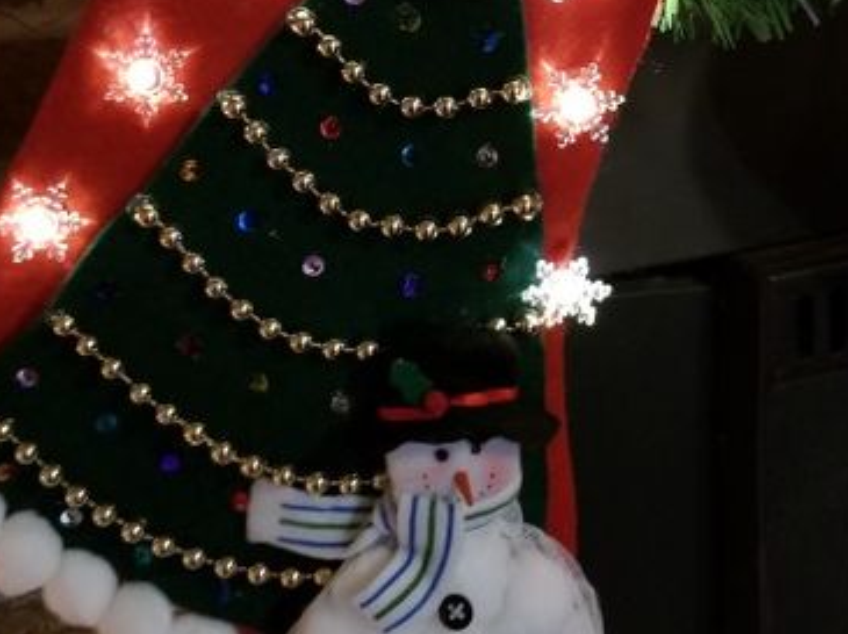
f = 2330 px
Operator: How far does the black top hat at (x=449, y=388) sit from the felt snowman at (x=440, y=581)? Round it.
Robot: Around 6cm, point to point.
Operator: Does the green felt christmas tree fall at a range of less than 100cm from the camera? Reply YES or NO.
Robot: YES
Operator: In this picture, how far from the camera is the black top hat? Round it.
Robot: Roughly 78cm from the viewpoint.
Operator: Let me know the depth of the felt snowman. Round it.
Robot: 77cm.
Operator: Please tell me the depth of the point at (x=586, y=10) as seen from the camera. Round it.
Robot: 80cm, roughly.
